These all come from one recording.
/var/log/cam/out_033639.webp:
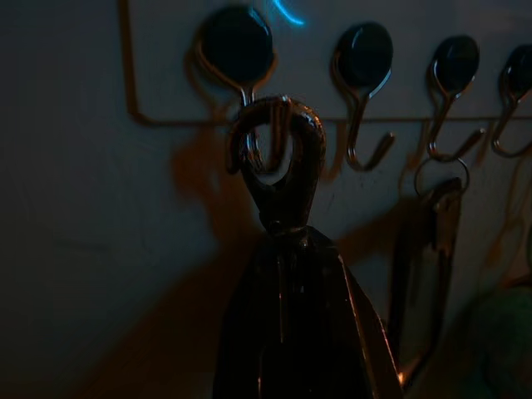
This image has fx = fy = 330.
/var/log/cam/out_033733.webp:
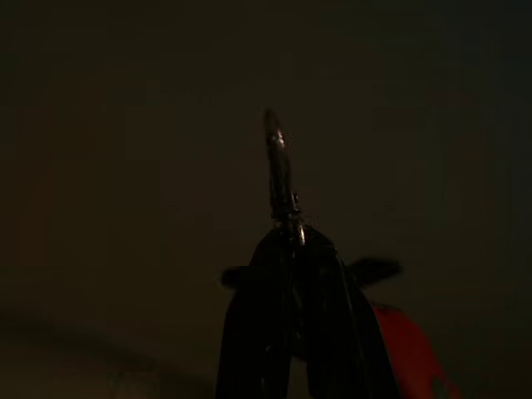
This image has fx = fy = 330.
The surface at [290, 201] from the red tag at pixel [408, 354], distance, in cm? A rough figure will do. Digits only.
7
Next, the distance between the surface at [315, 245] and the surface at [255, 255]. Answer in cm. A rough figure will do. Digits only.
2
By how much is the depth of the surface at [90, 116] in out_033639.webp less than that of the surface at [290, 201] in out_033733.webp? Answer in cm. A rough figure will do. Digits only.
3
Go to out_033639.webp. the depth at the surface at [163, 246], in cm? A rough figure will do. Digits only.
9
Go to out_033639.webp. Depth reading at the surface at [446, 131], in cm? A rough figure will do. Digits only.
13
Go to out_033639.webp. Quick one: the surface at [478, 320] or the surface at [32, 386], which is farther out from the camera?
surface at [478, 320]
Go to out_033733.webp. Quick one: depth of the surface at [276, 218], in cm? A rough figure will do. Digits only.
11
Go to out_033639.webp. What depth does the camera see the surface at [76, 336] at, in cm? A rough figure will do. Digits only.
9
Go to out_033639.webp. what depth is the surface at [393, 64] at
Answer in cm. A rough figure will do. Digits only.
11
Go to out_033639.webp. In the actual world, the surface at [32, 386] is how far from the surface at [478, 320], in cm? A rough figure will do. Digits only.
20
